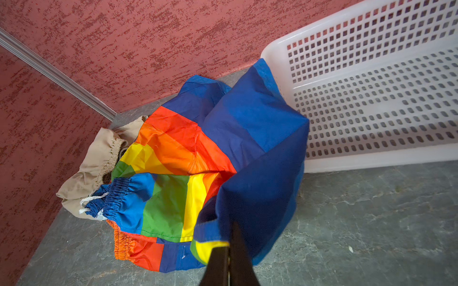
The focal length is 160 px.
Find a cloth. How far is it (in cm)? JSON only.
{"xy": [228, 136], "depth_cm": 24.7}
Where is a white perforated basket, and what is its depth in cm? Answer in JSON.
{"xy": [365, 69], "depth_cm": 30.4}
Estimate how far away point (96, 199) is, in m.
0.296
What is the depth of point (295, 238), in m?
0.235
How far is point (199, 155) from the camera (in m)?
0.311
